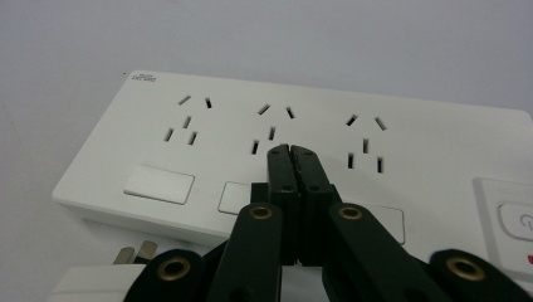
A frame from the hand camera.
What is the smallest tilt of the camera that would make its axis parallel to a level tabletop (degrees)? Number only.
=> 57
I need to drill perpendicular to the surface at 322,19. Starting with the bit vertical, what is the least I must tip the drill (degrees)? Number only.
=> 0
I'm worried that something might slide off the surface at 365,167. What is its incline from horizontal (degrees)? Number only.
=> 1
